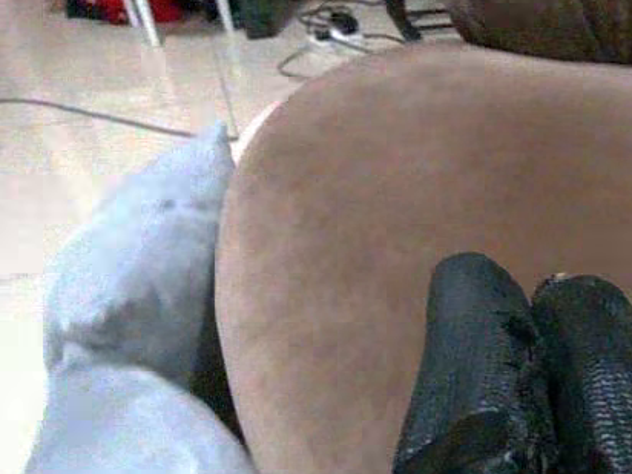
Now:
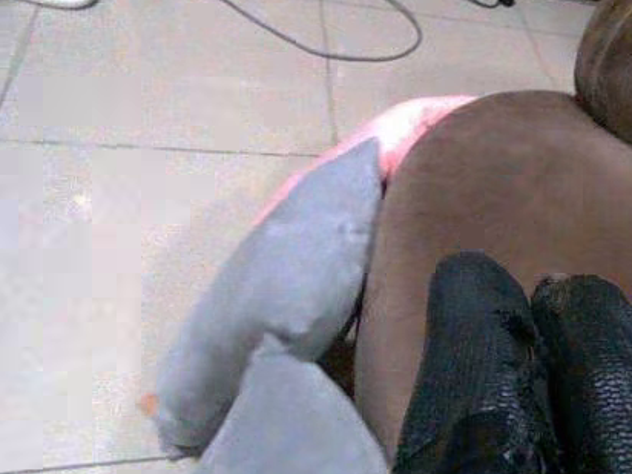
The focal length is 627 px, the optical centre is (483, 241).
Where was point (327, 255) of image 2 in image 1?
[146, 234]
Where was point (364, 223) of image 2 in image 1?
[204, 197]
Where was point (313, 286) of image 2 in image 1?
[125, 270]
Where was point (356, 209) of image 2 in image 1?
[192, 185]
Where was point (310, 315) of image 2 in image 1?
[118, 299]
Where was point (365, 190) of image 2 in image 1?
[206, 167]
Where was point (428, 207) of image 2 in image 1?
[273, 150]
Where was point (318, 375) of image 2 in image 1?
[152, 382]
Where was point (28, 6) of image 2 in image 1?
out of view
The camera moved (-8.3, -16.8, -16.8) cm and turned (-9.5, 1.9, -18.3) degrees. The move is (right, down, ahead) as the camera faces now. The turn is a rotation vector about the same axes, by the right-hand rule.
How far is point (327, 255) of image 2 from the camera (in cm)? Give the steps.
Same point in image 1: (146, 234)
Lens distortion: small
Without the rotation = (146, 234) rotated by (9.5, -1.9, 18.3) degrees = (145, 14)
Parallax in y = 14 - 255 = -241 px
Pixels from centre = 14 - 241 = -227 px
Depth = (focal length * move down - pixels from centre * move ahead) / parallax = (627 * (-16.8) - (-227) * (-16.8)) / (-241) = (-10533.6 - 3813.6) / (-241) = -14347.2 / (-241) = 59.5 cm
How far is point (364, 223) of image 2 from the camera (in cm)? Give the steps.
Same point in image 1: (204, 197)
Lens distortion: small
Without the rotation = (204, 197) rotated by (9.5, -1.9, 18.3) degrees = (214, -4)
Parallax in y = -4 - 223 = -227 px
Pixels from centre = -4 - 241 = -245 px
Depth = (focal length * move down - pixels from centre * move ahead) / parallax = (627 * (-16.8) - (-245) * (-16.8)) / (-227) = (-10533.6 - 4116) / (-227) = -14649.6 / (-227) = 64.5 cm
